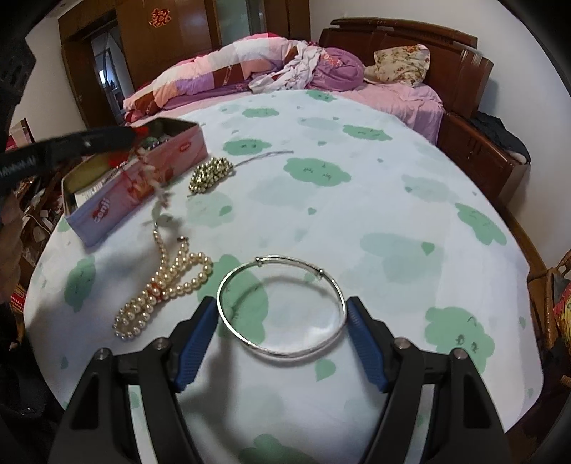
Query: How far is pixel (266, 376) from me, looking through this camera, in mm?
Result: 104 millimeters
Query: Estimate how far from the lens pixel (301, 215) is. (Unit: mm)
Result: 179 millimeters
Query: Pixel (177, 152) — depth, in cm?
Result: 22.5 centimeters
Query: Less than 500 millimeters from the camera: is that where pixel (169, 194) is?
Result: Yes
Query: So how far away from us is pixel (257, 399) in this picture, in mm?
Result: 95 millimeters
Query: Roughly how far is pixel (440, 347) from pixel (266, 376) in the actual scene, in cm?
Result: 10.5 centimeters
